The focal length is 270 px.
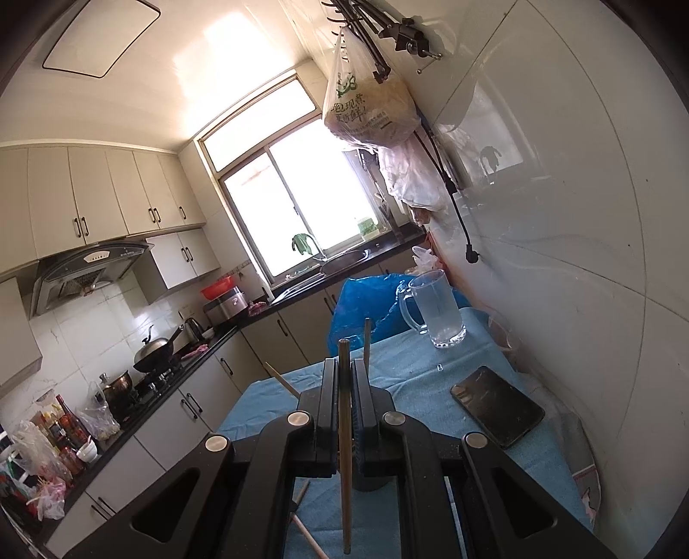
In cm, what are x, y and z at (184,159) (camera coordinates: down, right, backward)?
(-137.8, -153.4, -202.9)

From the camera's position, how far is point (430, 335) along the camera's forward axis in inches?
21.67

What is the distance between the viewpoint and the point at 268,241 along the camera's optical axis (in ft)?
7.549

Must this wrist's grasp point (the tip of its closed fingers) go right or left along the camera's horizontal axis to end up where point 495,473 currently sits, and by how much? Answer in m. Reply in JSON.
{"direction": "right", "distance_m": 0.039}

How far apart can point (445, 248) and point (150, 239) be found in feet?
6.350

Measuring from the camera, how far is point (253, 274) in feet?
7.485

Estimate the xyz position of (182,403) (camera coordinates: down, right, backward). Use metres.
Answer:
(0.547, -0.809, -1.112)

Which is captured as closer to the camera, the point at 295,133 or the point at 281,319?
the point at 281,319

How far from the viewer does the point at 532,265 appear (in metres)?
0.373

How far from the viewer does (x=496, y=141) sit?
0.296 m

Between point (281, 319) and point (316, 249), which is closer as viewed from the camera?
point (281, 319)

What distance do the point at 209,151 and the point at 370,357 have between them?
2552mm

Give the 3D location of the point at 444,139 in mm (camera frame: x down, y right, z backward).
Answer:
(-356, 234, -480)

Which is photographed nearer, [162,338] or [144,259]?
[162,338]

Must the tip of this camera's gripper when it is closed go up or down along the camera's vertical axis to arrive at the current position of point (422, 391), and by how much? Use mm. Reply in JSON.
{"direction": "down", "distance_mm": 130}

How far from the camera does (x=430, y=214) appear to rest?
1.076 m

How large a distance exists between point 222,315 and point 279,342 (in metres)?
0.459

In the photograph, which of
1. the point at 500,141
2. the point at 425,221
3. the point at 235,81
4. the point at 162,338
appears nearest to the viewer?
the point at 500,141

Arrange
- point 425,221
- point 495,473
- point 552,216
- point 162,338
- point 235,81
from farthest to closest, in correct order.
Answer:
point 235,81
point 162,338
point 425,221
point 552,216
point 495,473

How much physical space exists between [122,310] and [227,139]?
70.68 inches

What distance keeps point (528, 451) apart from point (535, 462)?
0.021 meters

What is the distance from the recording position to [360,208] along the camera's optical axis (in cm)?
208.4

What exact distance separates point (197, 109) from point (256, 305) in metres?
1.845

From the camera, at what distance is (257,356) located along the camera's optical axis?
1889 mm

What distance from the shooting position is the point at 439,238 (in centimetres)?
115.7

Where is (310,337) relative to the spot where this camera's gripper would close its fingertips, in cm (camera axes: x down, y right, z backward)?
(23.3, -19.7, -164.6)

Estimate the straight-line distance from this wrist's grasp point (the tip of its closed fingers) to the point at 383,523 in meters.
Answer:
0.258
